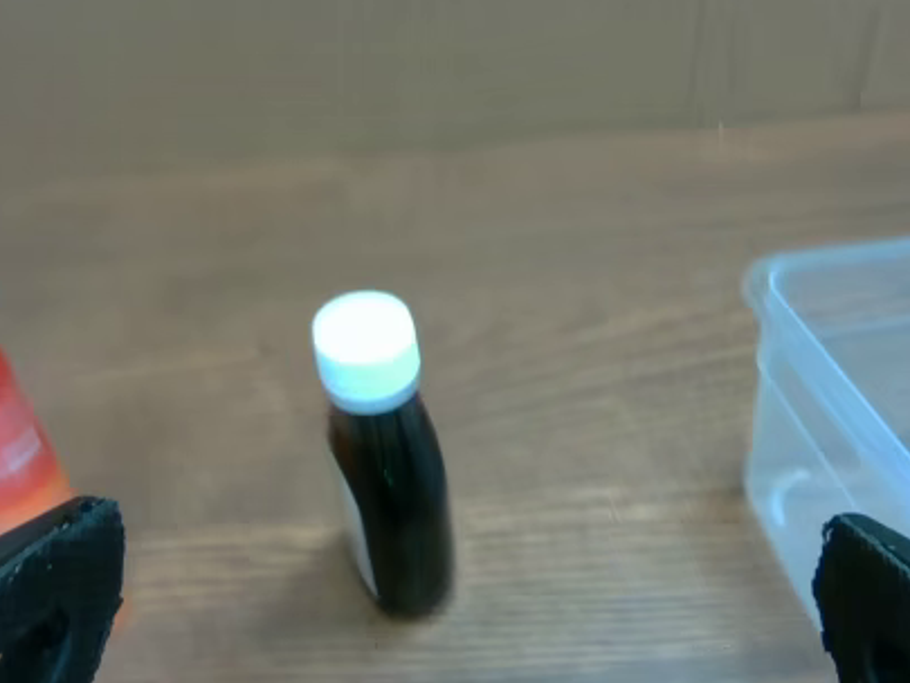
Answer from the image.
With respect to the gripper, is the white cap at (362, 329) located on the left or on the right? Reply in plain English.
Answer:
With respect to the fingers, the white cap at (362, 329) is located on the left.
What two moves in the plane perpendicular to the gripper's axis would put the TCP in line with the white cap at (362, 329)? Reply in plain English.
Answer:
The sideways and vertical offset from the gripper's axis to the white cap at (362, 329) is 3.0 cm to the left and 3.2 cm down.
